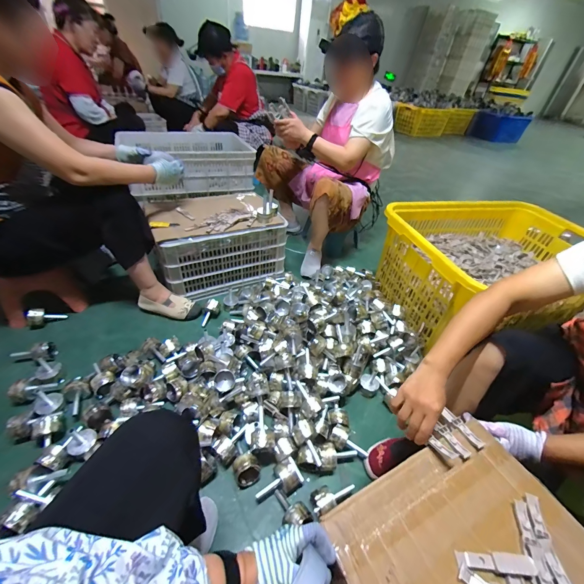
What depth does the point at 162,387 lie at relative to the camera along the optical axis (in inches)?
32.40

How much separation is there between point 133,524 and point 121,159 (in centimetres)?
107.9

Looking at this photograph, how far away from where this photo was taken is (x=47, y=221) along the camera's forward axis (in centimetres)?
88.2

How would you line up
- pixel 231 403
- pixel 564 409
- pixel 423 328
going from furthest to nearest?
1. pixel 423 328
2. pixel 231 403
3. pixel 564 409

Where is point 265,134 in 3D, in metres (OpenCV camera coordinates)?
(-0.201, -1.187, 2.091)

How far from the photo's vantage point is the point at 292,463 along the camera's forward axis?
70.7 cm

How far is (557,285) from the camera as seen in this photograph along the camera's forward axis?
519mm

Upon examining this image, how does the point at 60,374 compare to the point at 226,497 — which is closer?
the point at 226,497

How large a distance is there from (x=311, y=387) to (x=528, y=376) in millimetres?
526

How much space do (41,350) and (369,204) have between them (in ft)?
4.947

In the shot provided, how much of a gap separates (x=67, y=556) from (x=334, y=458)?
57.7 centimetres

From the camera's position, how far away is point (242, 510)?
666 millimetres

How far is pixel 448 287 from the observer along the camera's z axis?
90.3 cm

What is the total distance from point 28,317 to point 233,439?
0.865m

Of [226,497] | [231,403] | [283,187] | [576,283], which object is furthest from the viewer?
[283,187]

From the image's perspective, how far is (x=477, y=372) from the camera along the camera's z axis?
0.592 m

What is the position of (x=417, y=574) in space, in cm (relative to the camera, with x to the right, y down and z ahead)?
(17.1, 38.6, 37.8)

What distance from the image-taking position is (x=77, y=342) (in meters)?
0.982

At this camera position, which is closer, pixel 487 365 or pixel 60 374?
pixel 487 365

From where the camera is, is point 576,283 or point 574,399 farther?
point 574,399

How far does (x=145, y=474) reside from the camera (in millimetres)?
380

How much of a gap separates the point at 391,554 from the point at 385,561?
0.013 meters

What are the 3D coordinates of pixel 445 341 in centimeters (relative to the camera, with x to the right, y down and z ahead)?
(30.6, 9.9, 55.2)
